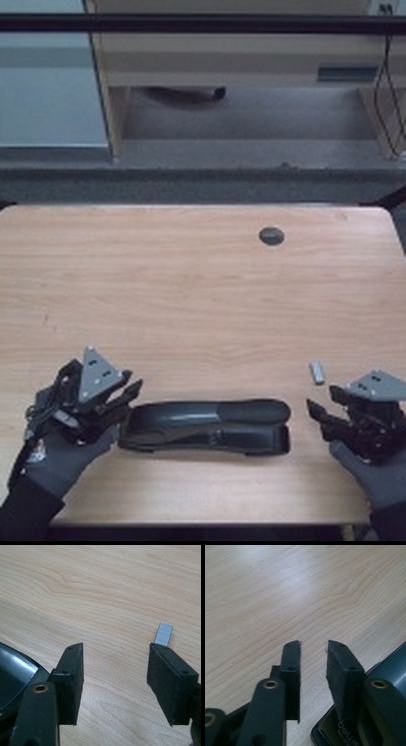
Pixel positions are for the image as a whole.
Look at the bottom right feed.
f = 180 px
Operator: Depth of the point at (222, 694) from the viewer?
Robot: It's 18.5 centimeters away.
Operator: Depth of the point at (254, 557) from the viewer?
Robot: It's 32.9 centimeters away.
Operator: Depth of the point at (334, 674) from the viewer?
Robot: It's 9.4 centimeters away.
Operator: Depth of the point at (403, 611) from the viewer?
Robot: It's 23.5 centimeters away.
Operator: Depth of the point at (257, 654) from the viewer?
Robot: It's 21.0 centimeters away.
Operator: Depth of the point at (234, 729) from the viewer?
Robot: It's 6.3 centimeters away.
